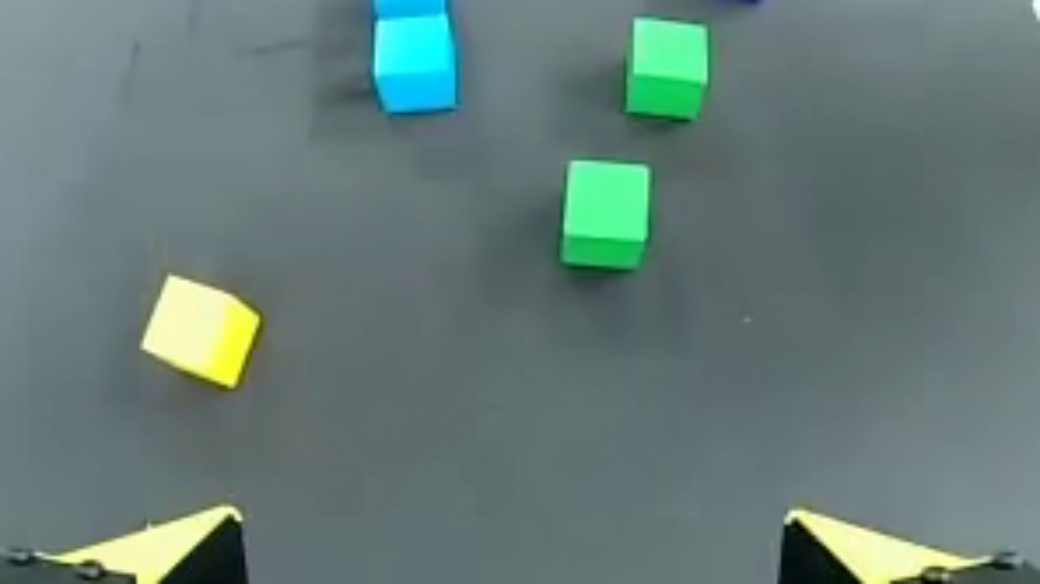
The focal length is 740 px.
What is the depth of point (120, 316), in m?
0.286
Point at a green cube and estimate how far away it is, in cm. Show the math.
Pixel: (604, 201)
Edges: (563, 212), (647, 217)
Apparent size = √((647 - 563)² + (217 - 212)²) = 84 px
True size ≈ 3.0 cm
Depth = focal length · true size / apparent size = 740 · 3.0 / 84 = 26.4 cm
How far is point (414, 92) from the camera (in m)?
0.300
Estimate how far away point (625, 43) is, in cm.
32.4
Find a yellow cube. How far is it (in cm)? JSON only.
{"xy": [201, 333], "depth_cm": 25.1}
